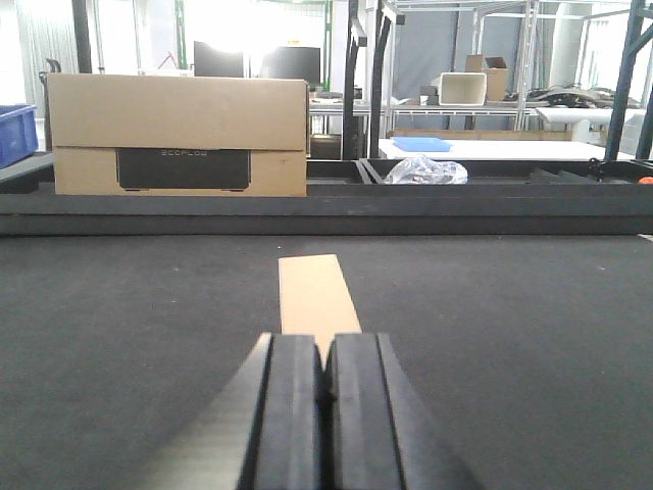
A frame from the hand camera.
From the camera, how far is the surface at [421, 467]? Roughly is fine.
Looks like 8 cm.
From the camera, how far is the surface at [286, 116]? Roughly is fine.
Looks like 96 cm.
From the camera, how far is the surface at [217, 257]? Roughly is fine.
Looks like 87 cm.
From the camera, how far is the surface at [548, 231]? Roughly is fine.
Looks like 103 cm.
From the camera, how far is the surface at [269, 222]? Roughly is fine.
Looks like 98 cm.
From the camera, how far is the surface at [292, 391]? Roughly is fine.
Looks like 9 cm.
